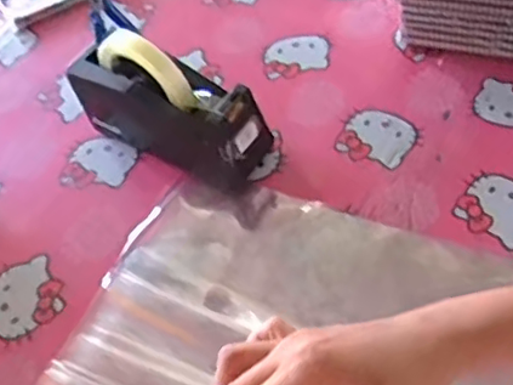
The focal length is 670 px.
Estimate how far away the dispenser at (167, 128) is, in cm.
69.2
